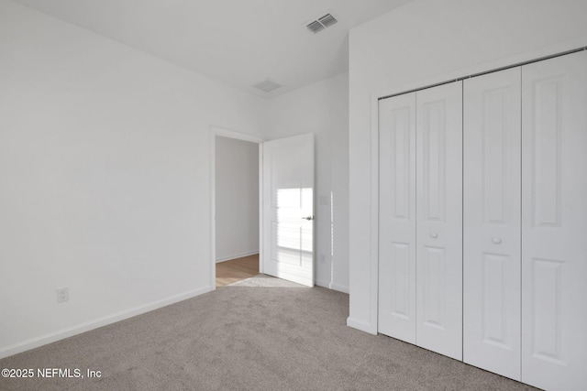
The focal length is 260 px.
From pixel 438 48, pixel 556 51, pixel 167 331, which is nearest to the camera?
pixel 556 51

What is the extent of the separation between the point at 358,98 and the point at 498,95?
1.09m

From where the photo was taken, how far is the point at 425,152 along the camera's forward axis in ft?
7.05

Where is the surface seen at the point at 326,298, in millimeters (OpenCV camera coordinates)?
(413, 1278, 3221)

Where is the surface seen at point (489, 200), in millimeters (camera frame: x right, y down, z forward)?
(1411, 40, 1882)

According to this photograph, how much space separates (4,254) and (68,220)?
1.52 ft

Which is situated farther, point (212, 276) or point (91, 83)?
point (212, 276)

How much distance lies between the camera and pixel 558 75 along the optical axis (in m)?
1.65

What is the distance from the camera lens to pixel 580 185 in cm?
159

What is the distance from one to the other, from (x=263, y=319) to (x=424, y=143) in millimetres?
2266

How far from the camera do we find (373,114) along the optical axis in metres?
2.40

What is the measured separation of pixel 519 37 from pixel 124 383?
3.58 m

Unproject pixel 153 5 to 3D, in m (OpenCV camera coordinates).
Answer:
(-1.18, -1.60, 2.21)

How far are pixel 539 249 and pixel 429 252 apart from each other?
0.66 metres

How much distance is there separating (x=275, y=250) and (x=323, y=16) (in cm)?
309

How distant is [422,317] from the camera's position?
2.16m

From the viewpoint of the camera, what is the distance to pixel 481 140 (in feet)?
6.26

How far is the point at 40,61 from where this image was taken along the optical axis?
2258 millimetres

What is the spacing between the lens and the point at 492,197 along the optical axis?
187 cm

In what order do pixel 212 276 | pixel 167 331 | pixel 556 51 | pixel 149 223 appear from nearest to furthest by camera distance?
pixel 556 51 → pixel 167 331 → pixel 149 223 → pixel 212 276

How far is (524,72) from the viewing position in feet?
5.76

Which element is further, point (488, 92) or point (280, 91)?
point (280, 91)
